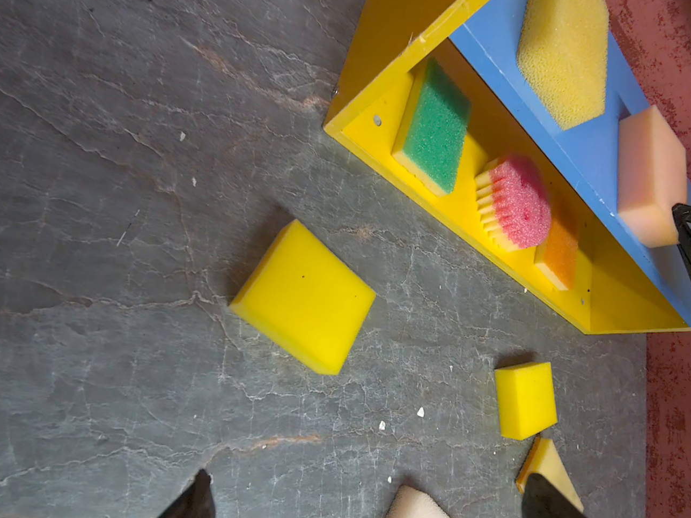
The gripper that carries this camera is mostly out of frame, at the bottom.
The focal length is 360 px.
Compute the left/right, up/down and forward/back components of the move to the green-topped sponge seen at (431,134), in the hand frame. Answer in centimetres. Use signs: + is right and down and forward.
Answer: [6.7, -5.6, 32.0]
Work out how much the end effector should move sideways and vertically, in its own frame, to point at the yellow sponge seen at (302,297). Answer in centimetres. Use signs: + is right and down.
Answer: [-4.3, 3.0]
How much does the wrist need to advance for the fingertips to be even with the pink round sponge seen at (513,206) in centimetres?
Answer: 33.3
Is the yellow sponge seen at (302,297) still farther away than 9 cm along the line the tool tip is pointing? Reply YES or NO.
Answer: YES.
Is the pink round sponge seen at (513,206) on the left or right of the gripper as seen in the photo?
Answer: right
